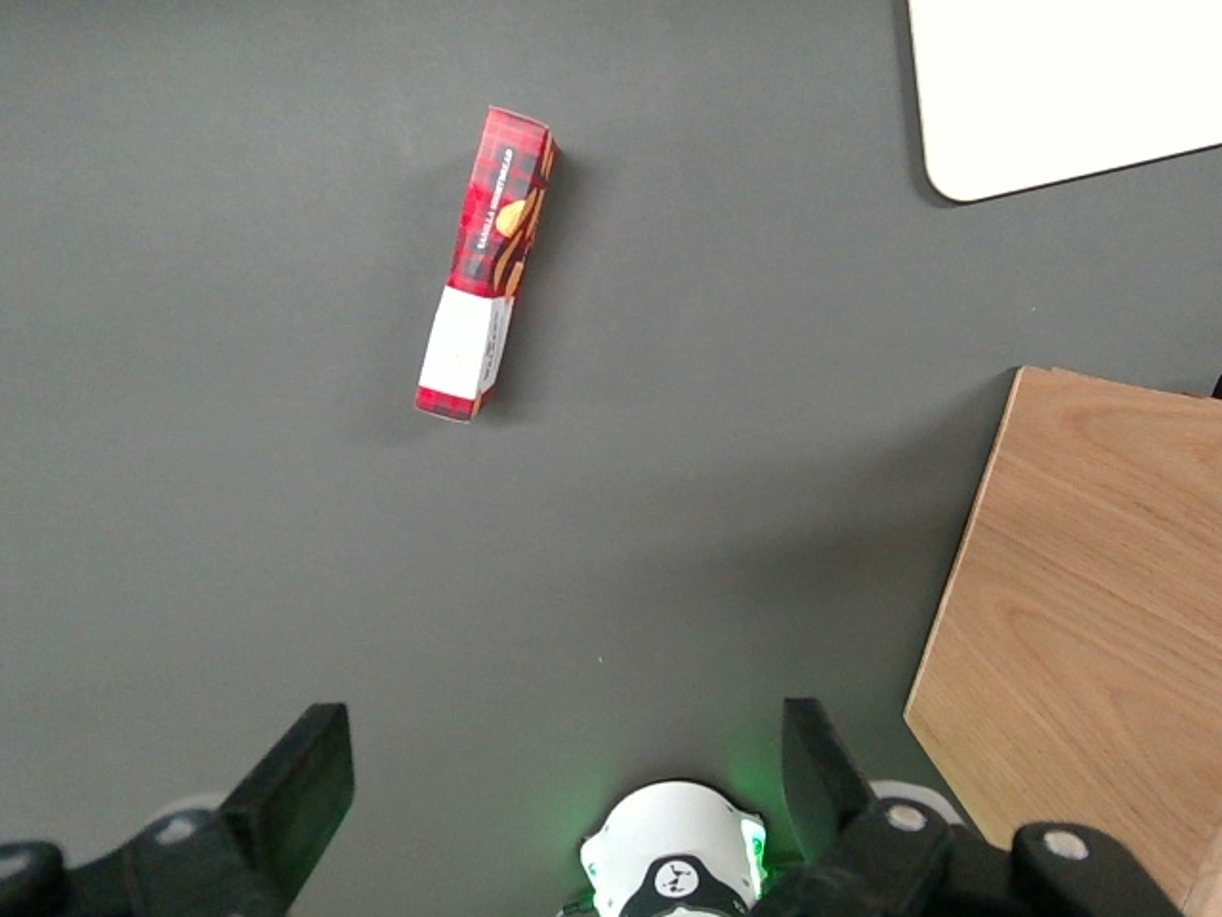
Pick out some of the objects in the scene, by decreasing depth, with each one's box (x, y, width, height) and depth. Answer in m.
white rectangular board: [909, 0, 313, 203]; 0.573 m
light wooden box: [907, 369, 315, 548]; 0.503 m
red and white box: [416, 107, 142, 315]; 0.494 m

